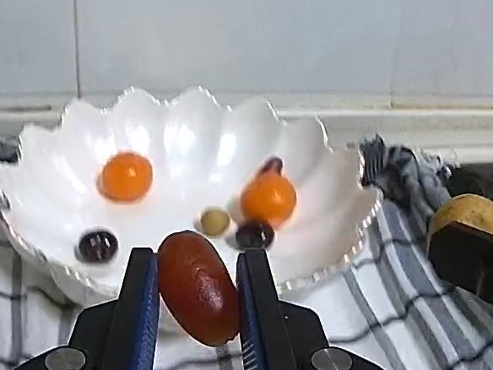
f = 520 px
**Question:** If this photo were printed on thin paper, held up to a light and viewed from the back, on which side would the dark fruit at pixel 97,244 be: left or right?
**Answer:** right

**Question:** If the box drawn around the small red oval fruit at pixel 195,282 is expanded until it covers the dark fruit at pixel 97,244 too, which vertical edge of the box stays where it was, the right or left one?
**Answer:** right

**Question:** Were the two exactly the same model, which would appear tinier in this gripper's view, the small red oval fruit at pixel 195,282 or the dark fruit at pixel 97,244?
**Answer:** the dark fruit

